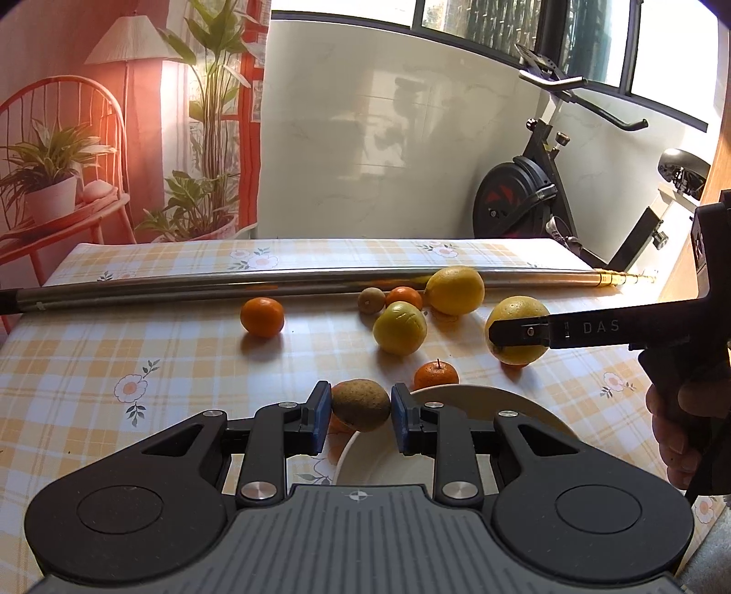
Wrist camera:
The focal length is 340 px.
Estimate the distance between the camera and the spot at pixel (593, 171).

108.5 cm

What is the Euclidean distance between the white round plate seen at (526, 402) and the fuzzy brown oval kiwi seen at (361, 403)?

16.8 cm

what is distance of the white round plate seen at (526, 402) to the camera

23.9 cm

between the fuzzy brown oval kiwi seen at (361, 403) and the spot at pixel (430, 115) which is further from camera

the spot at pixel (430, 115)

